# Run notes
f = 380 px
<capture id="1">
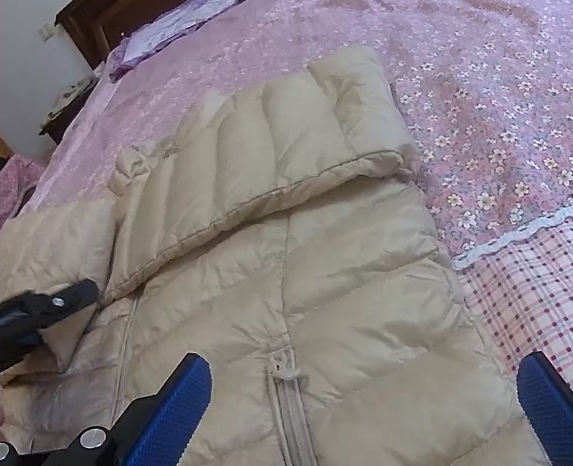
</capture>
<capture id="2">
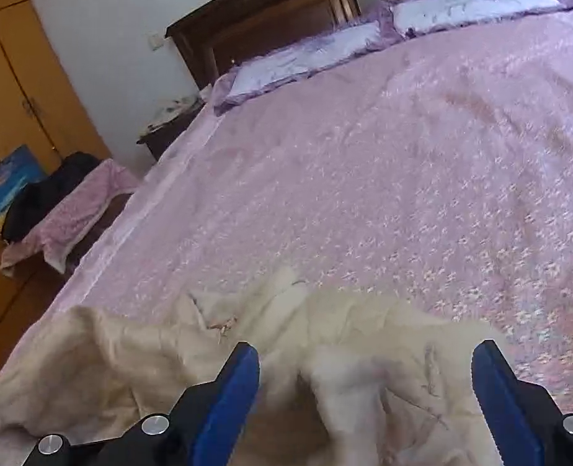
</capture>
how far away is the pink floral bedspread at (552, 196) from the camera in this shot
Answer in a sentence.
From the lens, the pink floral bedspread at (552, 196) is about 12.4 inches away.
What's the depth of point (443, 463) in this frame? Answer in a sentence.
Point (443, 463) lies at roughly 5.5 inches from the camera.
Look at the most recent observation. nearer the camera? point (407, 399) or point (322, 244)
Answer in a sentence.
Between point (407, 399) and point (322, 244), the lens is nearest to point (407, 399).
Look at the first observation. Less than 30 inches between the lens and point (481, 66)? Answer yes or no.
Yes.
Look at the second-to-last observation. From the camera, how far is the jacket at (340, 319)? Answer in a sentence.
Along the camera's viewing axis, the jacket at (340, 319) is 6.4 inches out.
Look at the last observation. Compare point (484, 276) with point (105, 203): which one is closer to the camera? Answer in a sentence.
Of point (484, 276) and point (105, 203), the camera is closer to point (484, 276).
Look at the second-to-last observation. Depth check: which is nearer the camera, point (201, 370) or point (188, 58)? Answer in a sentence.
Measured from the camera, the closer of point (201, 370) and point (188, 58) is point (201, 370).
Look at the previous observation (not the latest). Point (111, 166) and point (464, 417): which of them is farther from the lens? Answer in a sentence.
Of point (111, 166) and point (464, 417), the more remote from the camera is point (111, 166).
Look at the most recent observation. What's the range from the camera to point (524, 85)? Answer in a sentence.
Seen from the camera, point (524, 85) lies at a depth of 21.5 inches.
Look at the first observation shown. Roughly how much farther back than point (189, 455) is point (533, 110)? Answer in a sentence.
The depth of point (533, 110) exceeds that of point (189, 455) by 2.7 inches.
